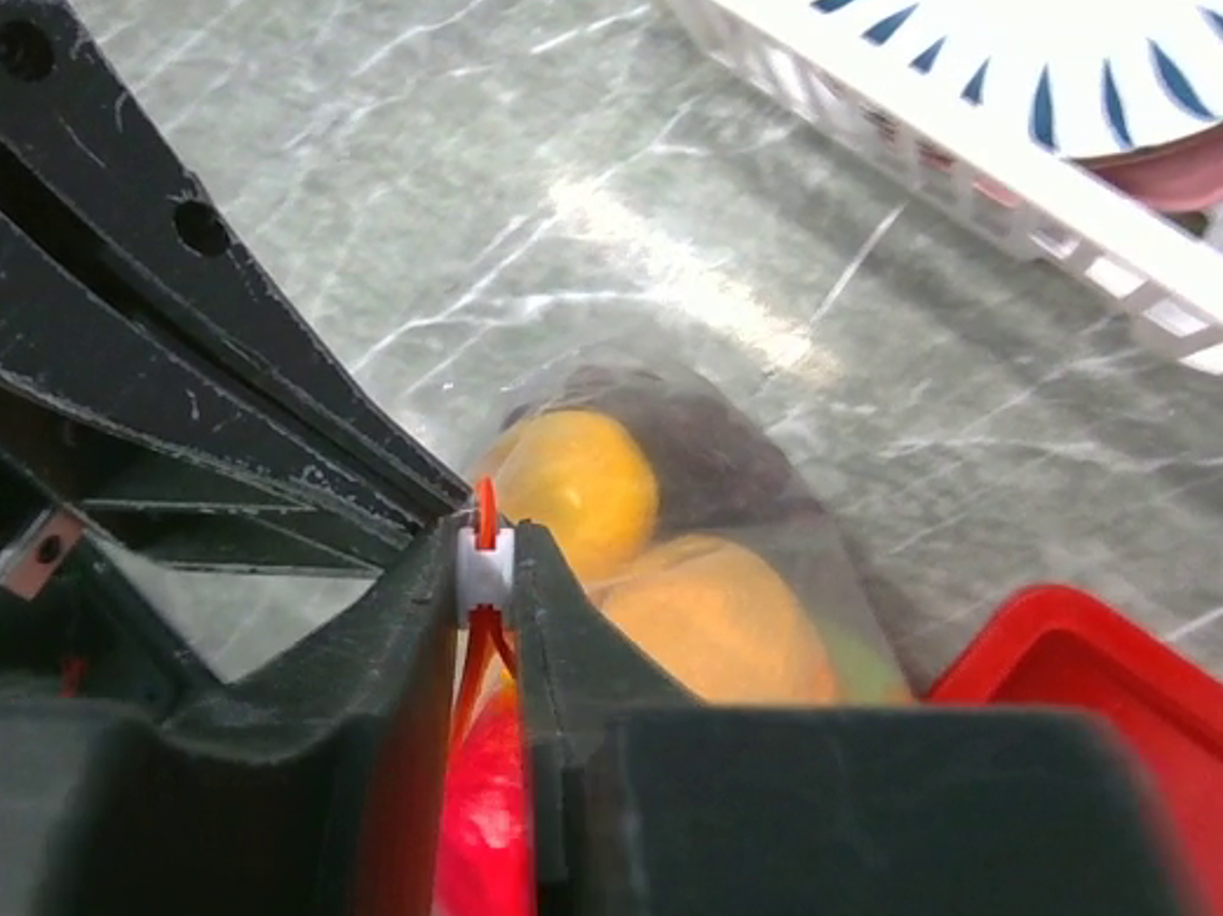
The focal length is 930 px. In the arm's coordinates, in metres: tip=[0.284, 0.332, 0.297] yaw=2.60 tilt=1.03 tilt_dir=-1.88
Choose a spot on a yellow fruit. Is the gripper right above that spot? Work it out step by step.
Yellow fruit: at (700, 600)
Spot straight below the gripper: (484, 543)
Error right in the picture ≈ 0.022 m
Error up in the picture ≈ -0.012 m
Picture right, in the arm's axes = (cos(yaw), sin(yaw)) = (cos(2.60), sin(2.60)) = (-0.857, 0.516)
Picture up, in the arm's axes = (-sin(yaw), cos(yaw)) = (-0.516, -0.857)
Move = error right × picture right + error up × picture up = 0.022 × (-0.857, 0.516) + (-0.012) × (-0.516, -0.857) = (-0.013, 0.022) m
Goal = tip + move = (0.284, 0.332) + (-0.013, 0.022) = (0.271, 0.354) m
Length of the move = √((-0.013)² + 0.022²) = 0.026 m
Lined up (within 0.02 m)? 0.026 ≥ 0.02, so no
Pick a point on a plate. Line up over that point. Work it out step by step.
Plate: at (1076, 1)
Spot straight below the gripper: (484, 543)
Error right in the picture ≈ 0.129 m
Error up in the picture ≈ 0.186 m
Picture right, in the arm's axes = (cos(yaw), sin(yaw)) = (cos(2.60), sin(2.60)) = (-0.857, 0.516)
Picture up, in the arm's axes = (-sin(yaw), cos(yaw)) = (-0.516, -0.857)
Move = error right × picture right + error up × picture up = 0.129 × (-0.857, 0.516) + 0.186 × (-0.516, -0.857) = (-0.207, -0.093) m
Goal = tip + move = (0.284, 0.332) + (-0.207, -0.093) = (0.077, 0.239) m
Length of the move = √((-0.207)² + (-0.093)²) = 0.227 m
Lined up to begin with (within 0.02 m)? 0.227 ≥ 0.02, so no
